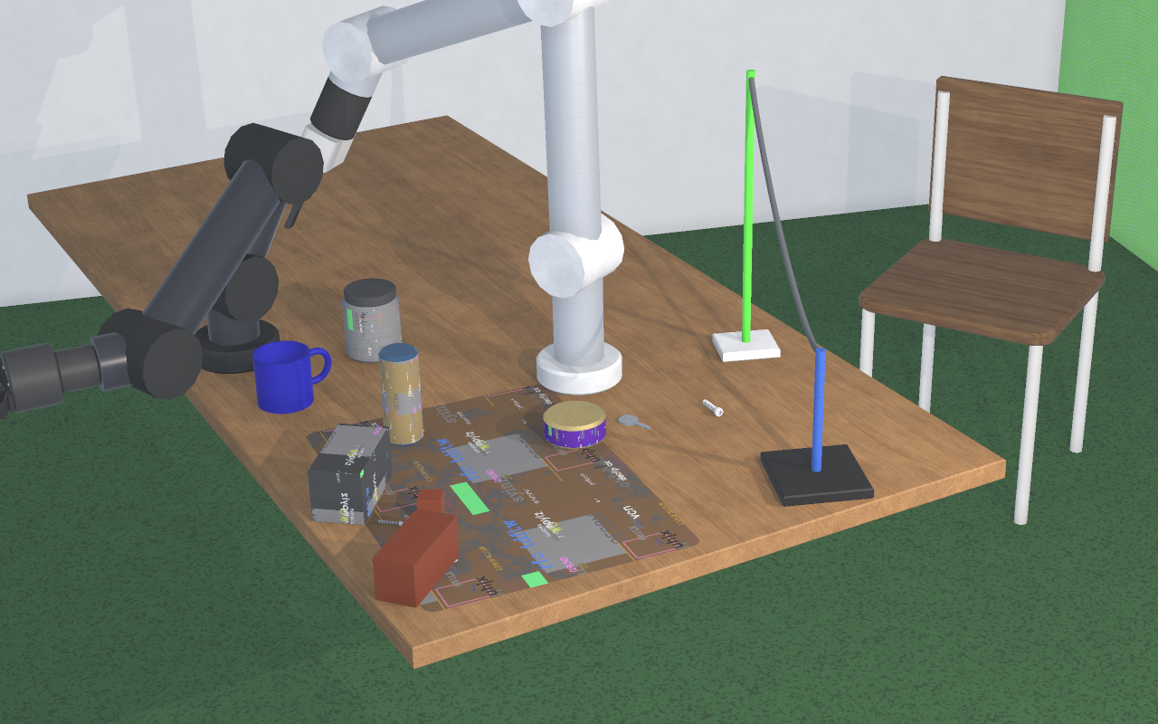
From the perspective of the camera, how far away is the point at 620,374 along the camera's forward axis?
272.8 cm

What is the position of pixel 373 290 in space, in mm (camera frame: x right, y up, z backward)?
(-302, 104, -2787)

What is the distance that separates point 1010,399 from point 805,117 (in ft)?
4.457

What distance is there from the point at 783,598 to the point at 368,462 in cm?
171.1

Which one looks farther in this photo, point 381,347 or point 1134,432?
point 1134,432

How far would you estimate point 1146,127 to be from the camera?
17.622ft

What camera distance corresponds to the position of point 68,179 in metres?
5.255

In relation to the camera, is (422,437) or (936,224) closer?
(422,437)

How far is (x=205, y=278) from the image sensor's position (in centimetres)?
262.5

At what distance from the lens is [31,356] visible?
2.496m

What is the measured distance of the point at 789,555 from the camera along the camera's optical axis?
4.063m

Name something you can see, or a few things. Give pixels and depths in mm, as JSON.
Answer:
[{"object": "can", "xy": [574, 424], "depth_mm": 2541}, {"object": "box", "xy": [350, 473], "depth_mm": 2354}]

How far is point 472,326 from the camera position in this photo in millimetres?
2923

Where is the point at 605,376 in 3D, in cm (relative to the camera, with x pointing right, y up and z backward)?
(3.8, -2.1, -269.6)

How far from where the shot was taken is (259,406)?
2.687 m

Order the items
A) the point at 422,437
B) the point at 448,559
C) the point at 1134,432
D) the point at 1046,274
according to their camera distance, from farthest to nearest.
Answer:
the point at 1134,432, the point at 1046,274, the point at 422,437, the point at 448,559

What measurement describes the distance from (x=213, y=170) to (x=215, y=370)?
2.968 ft

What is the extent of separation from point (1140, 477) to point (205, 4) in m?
2.728
